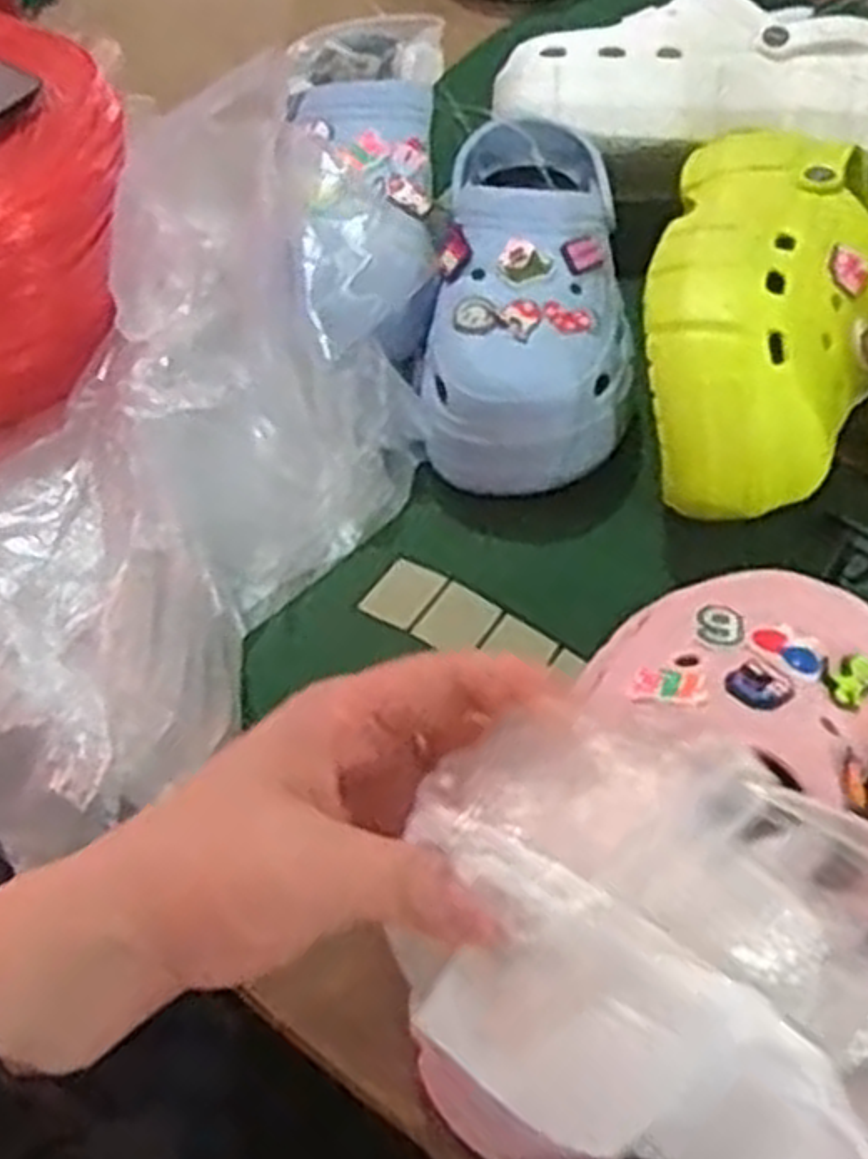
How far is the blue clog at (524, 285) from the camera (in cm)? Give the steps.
Edges: (565, 127), (502, 497)
True size ~ 21.1 cm
Apparent size = sqrt((565 - 502)**2 + (497 - 127)**2) = 375 px
Focal length ~ 1210 px
Depth = focal length * true size / apparent size = 1210 * 21.1 / 375 = 68.1 cm
